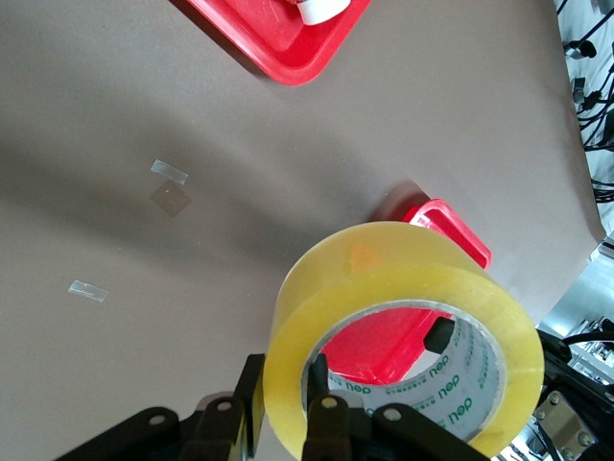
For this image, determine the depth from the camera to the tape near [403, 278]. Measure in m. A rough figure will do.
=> 0.13 m
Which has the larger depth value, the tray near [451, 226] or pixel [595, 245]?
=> pixel [595, 245]
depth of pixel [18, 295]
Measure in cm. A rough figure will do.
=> 31 cm
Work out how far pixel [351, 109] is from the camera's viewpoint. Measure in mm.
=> 386 mm
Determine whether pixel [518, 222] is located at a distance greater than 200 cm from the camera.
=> no
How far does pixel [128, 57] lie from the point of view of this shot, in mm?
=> 268 mm
